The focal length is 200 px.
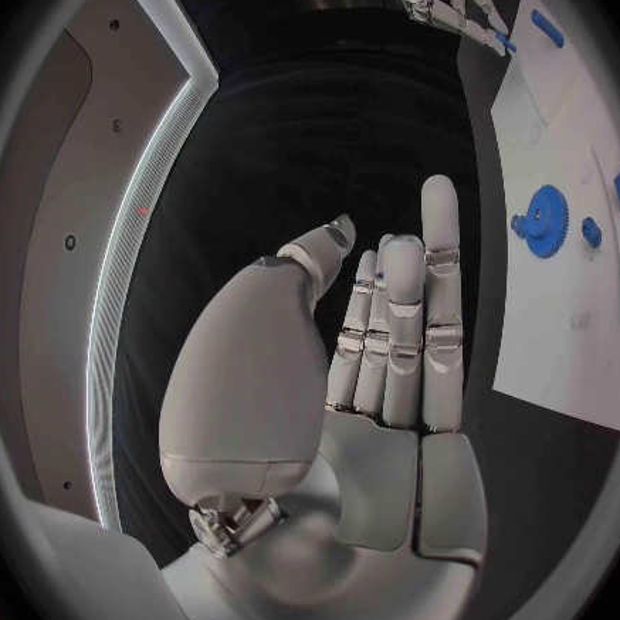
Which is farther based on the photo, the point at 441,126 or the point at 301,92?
the point at 301,92

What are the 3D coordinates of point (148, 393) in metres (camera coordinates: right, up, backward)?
(-0.796, -0.338, -0.728)

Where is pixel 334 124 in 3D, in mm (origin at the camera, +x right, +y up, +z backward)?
(92, 586, -621)

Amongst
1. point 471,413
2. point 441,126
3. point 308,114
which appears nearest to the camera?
point 471,413

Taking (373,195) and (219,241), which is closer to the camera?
(373,195)

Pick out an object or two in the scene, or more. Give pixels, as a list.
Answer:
- gear [546, 219]

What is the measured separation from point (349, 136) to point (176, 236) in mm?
862

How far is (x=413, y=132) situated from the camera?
1.719ft

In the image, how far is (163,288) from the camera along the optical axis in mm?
774

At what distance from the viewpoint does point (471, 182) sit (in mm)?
451

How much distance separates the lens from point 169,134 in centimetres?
87.3

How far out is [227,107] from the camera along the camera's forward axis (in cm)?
87.8

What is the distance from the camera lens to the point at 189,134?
3.196 ft

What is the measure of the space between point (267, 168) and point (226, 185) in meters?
0.208

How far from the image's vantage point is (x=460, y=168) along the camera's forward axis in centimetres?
45.9

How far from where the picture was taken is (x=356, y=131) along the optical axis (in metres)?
0.589

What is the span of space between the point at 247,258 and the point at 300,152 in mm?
384

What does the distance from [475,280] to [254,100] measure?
1239mm
